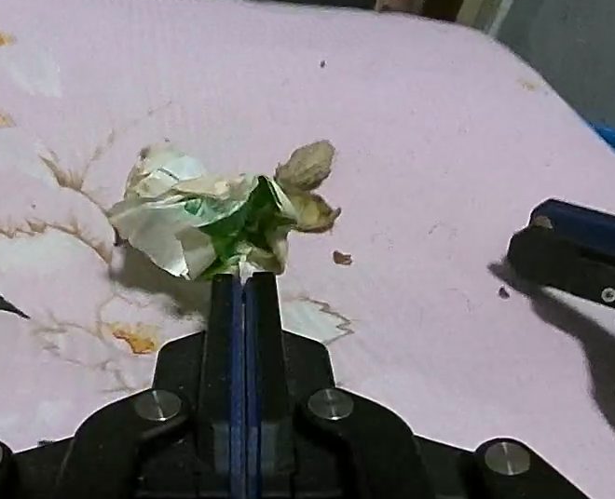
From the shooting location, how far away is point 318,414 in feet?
0.273

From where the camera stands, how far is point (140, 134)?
19.2 centimetres

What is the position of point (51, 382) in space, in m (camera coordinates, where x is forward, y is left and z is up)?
(0.117, 0.055, -0.032)

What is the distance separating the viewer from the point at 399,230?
194mm

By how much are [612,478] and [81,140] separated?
200 mm

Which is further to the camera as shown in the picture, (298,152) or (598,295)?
(298,152)

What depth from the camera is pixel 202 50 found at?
23.6cm

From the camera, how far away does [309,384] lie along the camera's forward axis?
94 millimetres

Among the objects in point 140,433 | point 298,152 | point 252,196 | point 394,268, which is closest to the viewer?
point 140,433

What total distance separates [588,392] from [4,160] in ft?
0.645

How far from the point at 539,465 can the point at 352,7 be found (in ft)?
4.290

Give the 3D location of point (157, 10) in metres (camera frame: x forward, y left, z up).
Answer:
(0.251, 0.072, 0.114)

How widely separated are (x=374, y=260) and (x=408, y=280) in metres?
0.013

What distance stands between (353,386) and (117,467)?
78 millimetres

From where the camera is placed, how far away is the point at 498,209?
0.701ft

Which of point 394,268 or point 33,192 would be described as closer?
point 33,192

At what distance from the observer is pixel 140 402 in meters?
0.082

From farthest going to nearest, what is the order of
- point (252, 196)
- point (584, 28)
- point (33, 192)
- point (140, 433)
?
1. point (584, 28)
2. point (33, 192)
3. point (252, 196)
4. point (140, 433)

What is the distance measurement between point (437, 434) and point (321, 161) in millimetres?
106

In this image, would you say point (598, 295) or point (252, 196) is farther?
point (598, 295)

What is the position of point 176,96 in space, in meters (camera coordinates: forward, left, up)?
(0.210, 0.050, 0.059)

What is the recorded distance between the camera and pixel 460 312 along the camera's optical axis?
0.173 m

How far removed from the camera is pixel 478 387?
151 millimetres
